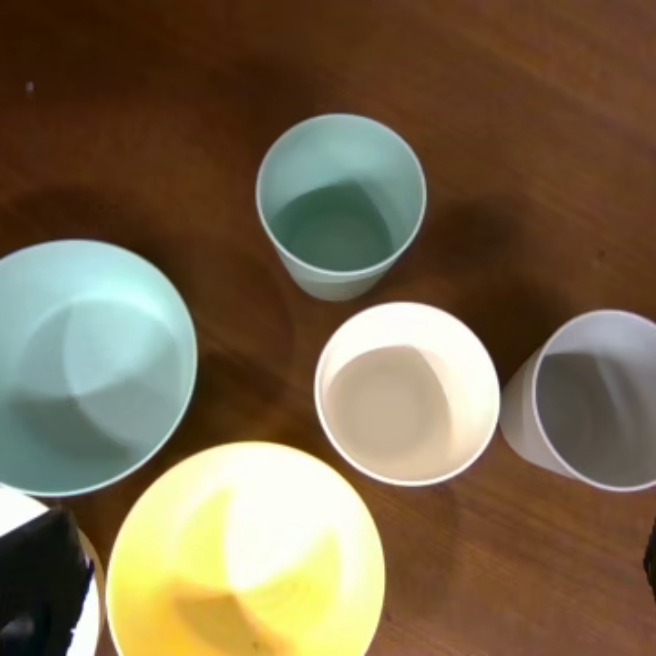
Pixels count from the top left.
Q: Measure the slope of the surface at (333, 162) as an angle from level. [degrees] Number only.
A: 85
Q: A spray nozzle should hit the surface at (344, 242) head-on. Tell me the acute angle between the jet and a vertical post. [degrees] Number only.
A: 3
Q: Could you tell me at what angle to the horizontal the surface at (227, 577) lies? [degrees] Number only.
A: 4
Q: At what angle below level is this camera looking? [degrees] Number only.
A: 76
